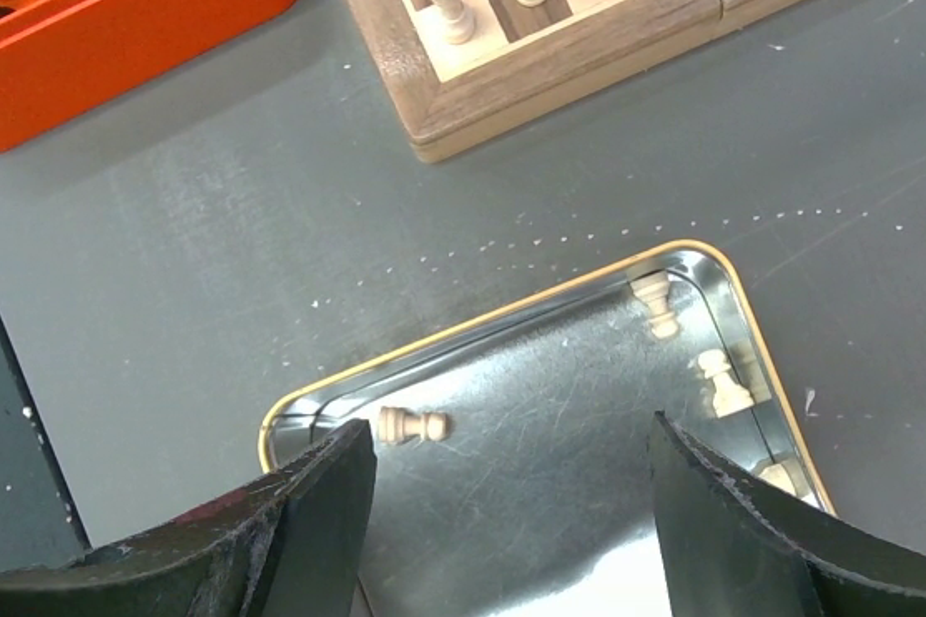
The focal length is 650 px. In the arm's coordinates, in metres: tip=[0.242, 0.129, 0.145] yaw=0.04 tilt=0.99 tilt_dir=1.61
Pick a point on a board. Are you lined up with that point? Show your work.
Board: at (625, 7)
Spot straight below the gripper: (517, 429)
Offset right in the image ≈ 0.045 m
Offset up in the image ≈ 0.175 m
Image right, in the arm's axes = (cos(yaw), sin(yaw)) = (cos(0.04), sin(0.04)) = (0.999, 0.040)
Image up, in the arm's axes = (-sin(yaw), cos(yaw)) = (-0.040, 0.999)
Move = offset right × image right + offset up × image up = 0.045 × (0.999, 0.040) + 0.175 × (-0.040, 0.999) = (0.038, 0.177) m
Goal = tip + move = (0.242, 0.129) + (0.038, 0.177) = (0.280, 0.306) m
Length of the move = √(0.038² + 0.177²) = 0.181 m
Lined up (within 0.02 m)? 0.181 ≥ 0.02, so no
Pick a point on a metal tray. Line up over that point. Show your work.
Metal tray: at (512, 557)
Spot straight below the gripper: (517, 429)
Offset right in the image ≈ -0.001 m
Offset up in the image ≈ -0.054 m
Image right, in the arm's axes = (cos(yaw), sin(yaw)) = (cos(0.04), sin(0.04)) = (0.999, 0.040)
Image up, in the arm's axes = (-sin(yaw), cos(yaw)) = (-0.040, 0.999)
Move = offset right × image right + offset up × image up = -0.001 × (0.999, 0.040) + (-0.054) × (-0.040, 0.999) = (0.001, -0.054) m
Goal = tip + move = (0.242, 0.129) + (0.001, -0.054) = (0.243, 0.075) m
Length of the move = √(0.001² + (-0.054)²) = 0.054 m
Lined up to begin with (within 0.02 m)? 0.054 ≥ 0.02, so no
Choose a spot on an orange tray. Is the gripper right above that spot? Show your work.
Orange tray: at (138, 7)
Spot straight below the gripper: (517, 429)
Offset right in the image ≈ -0.155 m
Offset up in the image ≈ 0.169 m
Image right, in the arm's axes = (cos(yaw), sin(yaw)) = (cos(0.04), sin(0.04)) = (0.999, 0.040)
Image up, in the arm's axes = (-sin(yaw), cos(yaw)) = (-0.040, 0.999)
Move = offset right × image right + offset up × image up = -0.155 × (0.999, 0.040) + 0.169 × (-0.040, 0.999) = (-0.162, 0.163) m
Goal = tip + move = (0.242, 0.129) + (-0.162, 0.163) = (0.080, 0.292) m
Length of the move = √((-0.162)² + 0.163²) = 0.230 m
Lined up (within 0.02 m)? 0.230 ≥ 0.02, so no
